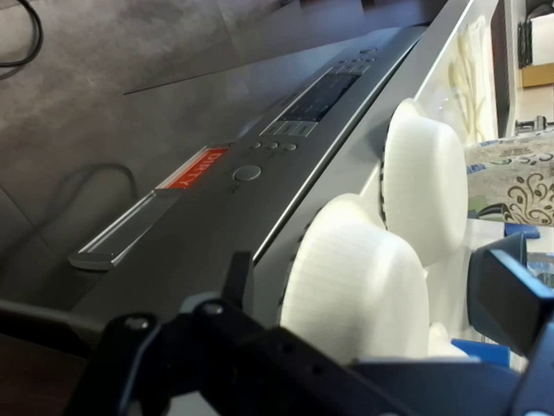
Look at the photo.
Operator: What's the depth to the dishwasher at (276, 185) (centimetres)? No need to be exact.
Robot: About 30 cm.
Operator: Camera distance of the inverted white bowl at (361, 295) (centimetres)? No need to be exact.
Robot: About 19 cm.
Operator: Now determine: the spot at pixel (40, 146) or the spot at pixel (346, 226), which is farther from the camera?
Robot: The spot at pixel (40, 146).
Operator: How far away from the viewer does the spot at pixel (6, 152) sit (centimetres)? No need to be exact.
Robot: About 84 cm.
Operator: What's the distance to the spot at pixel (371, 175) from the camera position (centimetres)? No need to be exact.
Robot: About 28 cm.
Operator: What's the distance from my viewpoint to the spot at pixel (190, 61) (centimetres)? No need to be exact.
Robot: About 124 cm.
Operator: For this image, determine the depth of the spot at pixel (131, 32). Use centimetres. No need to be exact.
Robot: About 108 cm.
